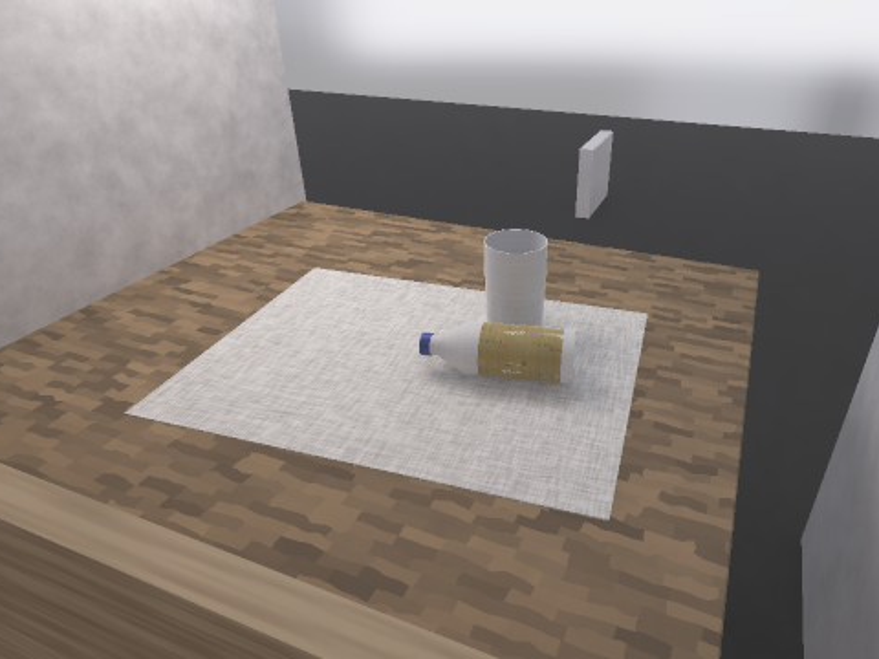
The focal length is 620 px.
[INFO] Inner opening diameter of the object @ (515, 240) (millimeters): 84
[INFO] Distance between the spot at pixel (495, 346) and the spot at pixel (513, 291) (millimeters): 106
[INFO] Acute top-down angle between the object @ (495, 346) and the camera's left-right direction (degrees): 14
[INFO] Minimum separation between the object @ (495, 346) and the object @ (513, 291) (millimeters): 43
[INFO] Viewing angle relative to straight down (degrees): 59
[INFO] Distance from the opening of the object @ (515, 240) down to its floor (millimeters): 132
